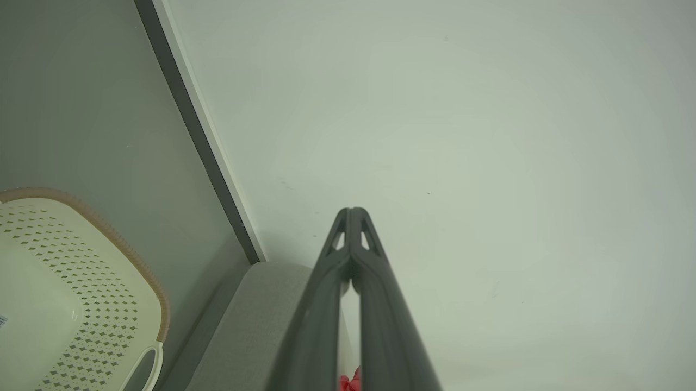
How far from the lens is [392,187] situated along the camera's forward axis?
2.158ft

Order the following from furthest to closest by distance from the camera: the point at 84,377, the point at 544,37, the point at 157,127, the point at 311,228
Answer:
1. the point at 311,228
2. the point at 157,127
3. the point at 544,37
4. the point at 84,377

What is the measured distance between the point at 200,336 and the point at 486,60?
0.879 metres

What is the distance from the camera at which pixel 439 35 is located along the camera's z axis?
1.610 ft

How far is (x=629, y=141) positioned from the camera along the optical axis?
50.2 centimetres

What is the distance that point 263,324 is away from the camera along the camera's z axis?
61.3 centimetres

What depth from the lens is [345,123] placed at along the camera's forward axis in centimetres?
59.8

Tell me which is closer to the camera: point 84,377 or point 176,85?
point 84,377

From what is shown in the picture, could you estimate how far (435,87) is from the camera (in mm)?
538

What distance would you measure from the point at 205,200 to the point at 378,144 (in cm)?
48.5

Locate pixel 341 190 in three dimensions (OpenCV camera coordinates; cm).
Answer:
(-1.9, -4.4, 68.6)

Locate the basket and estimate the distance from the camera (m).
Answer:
[70,293], 0.360 m

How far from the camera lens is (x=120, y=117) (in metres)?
0.496

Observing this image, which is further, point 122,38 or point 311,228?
point 311,228

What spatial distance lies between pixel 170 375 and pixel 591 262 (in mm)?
1060

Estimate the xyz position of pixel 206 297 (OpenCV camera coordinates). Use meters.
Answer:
(-0.386, 0.244, 0.711)

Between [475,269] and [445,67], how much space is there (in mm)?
516

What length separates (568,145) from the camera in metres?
0.530
